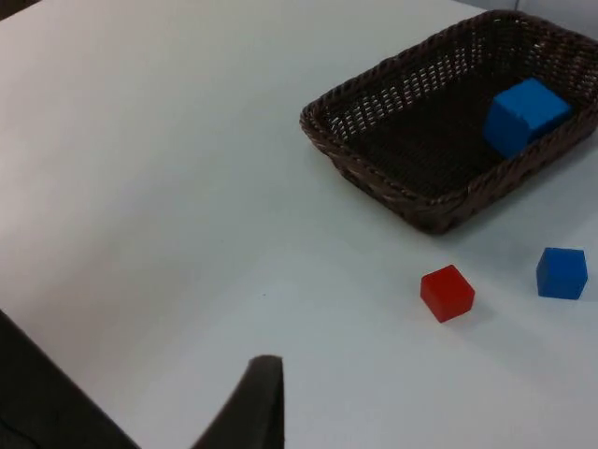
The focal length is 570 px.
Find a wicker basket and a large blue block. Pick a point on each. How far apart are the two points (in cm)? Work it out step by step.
Wicker basket: at (374, 178), depth ≈ 47.0 cm
Large blue block: at (525, 114), depth ≈ 50.3 cm
Offset in the image plane ≈ 14.8 cm
Depth offset = 50.3 − 47.0 = 3.3 cm
Distance = √(offset in the image plane² + depth offset²) = √(14.8² + 3.3²) = 15.2 cm
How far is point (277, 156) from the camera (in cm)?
59.8
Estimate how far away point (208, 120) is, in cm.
64.9
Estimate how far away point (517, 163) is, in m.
0.460
